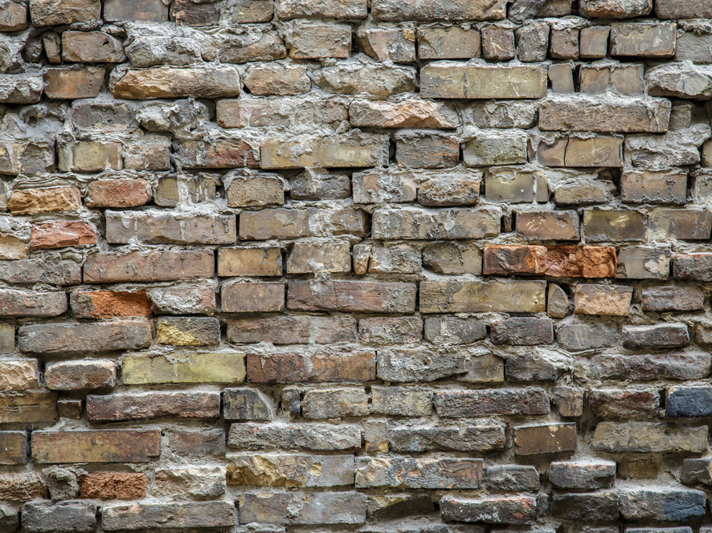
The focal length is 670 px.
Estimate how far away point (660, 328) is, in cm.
129.8
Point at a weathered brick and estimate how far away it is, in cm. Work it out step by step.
Location: (85, 336)
Edges: (18, 339), (151, 333)
Size in pixels = sqrt((151 - 18)^2 + (339 - 333)^2) = 133 px
True size ≈ 25.6 cm
Depth = focal length * true size / size in pixels = 670 * 25.6 / 133 = 129.0 cm
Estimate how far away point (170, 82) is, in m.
1.278
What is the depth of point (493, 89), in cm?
128.7
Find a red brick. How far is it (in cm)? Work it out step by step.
Location: (149, 266)
Edges: (83, 268), (214, 263)
Size in pixels = sqrt((214 - 83)^2 + (268 - 263)^2) = 131 px
True size ≈ 24.9 cm
Depth = focal length * true size / size in pixels = 670 * 24.9 / 131 = 127.4 cm
